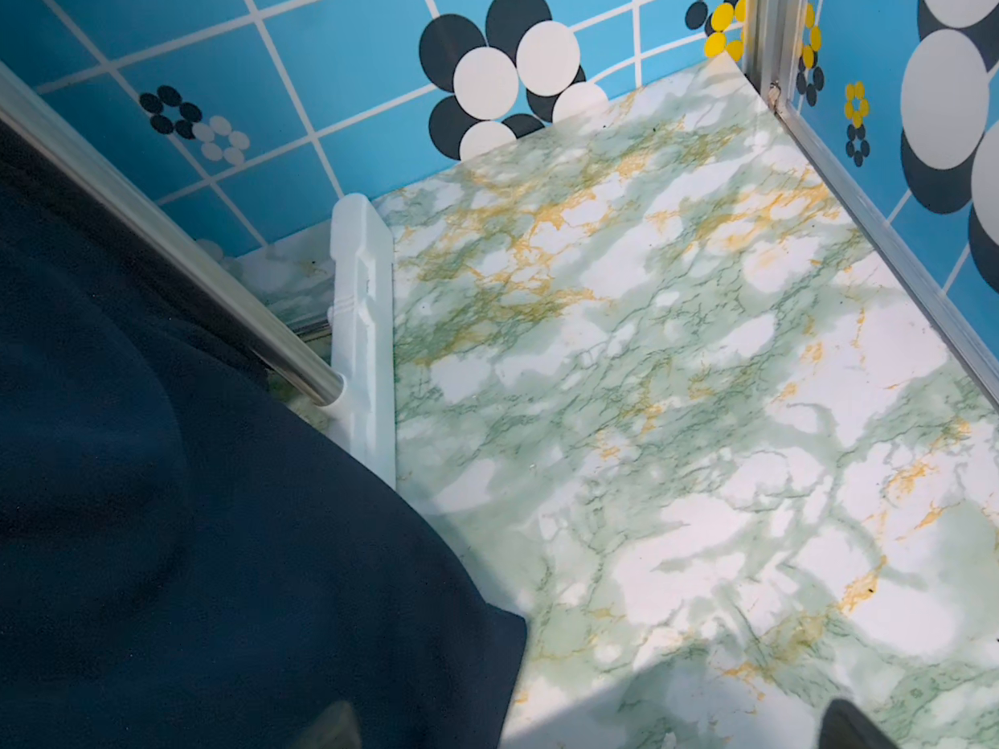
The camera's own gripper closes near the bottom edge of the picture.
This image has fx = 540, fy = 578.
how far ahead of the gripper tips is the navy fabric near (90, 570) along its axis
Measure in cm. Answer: about 6.4 cm
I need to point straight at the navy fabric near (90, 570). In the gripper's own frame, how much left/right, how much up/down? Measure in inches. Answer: left 5.8 in, down 0.9 in
